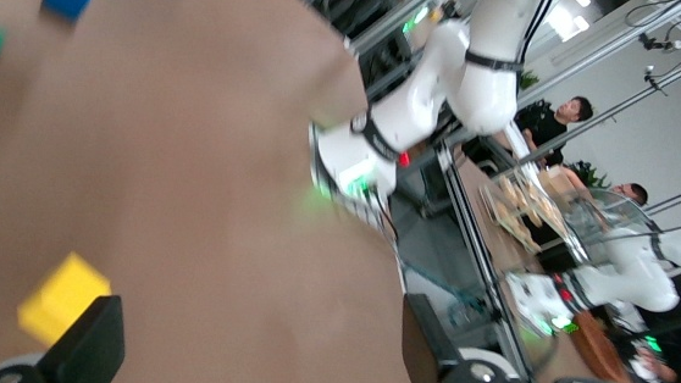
Input: How far apart are the jaw tips and the yellow cube near (75, 284)?
Output: Close to 34.2 cm.
